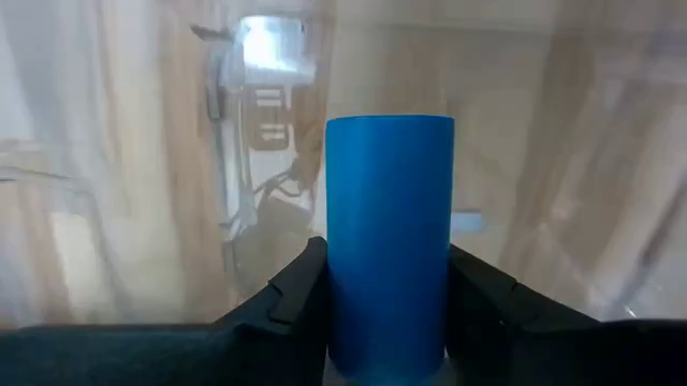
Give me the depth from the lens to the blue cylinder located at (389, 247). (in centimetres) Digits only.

7.5

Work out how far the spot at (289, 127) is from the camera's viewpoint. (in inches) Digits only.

6.3

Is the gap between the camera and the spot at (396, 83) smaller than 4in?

No

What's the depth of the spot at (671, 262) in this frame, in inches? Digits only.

7.8

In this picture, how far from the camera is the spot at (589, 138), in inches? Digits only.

6.6

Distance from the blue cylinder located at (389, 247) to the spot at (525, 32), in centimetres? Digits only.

12.9

